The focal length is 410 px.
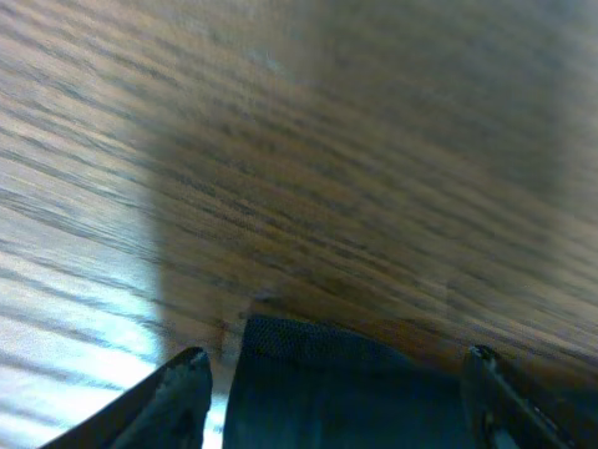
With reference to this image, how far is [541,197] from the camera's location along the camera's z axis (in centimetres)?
10.1

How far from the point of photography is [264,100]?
0.097 m

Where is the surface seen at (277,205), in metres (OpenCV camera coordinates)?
(-0.005, -0.005, 0.100)

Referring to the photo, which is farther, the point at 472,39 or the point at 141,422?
the point at 472,39

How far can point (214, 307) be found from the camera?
104 millimetres

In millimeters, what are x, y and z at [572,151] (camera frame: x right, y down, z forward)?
(72, -19, 99)

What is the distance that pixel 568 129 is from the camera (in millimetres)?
99

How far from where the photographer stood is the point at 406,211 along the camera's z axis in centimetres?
10.1

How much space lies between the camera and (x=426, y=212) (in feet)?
0.332

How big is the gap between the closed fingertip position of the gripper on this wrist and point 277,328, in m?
0.018

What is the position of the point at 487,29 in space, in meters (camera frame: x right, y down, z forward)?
(0.046, -0.048, 0.095)

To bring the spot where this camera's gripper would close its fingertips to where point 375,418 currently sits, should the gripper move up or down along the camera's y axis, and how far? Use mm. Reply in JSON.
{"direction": "down", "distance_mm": 18}

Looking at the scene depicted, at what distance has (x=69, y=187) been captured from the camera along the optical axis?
99mm

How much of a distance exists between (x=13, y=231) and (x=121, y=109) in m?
0.038

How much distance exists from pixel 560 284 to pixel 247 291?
3.33 inches

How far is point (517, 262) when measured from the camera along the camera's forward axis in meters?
0.103

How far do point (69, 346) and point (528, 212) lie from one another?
0.122 meters

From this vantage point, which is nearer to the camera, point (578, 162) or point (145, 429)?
point (145, 429)

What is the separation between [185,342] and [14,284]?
4.2 cm

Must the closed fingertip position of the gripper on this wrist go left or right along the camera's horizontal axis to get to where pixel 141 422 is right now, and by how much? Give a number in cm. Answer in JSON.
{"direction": "left", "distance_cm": 3.3}

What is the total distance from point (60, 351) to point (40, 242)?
0.027 metres

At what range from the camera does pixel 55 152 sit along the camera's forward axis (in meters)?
0.098

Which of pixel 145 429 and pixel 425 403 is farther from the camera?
pixel 425 403

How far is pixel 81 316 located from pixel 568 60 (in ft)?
0.451

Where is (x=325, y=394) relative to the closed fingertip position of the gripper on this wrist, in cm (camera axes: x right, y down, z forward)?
(-0.1, 1.1, 1.1)
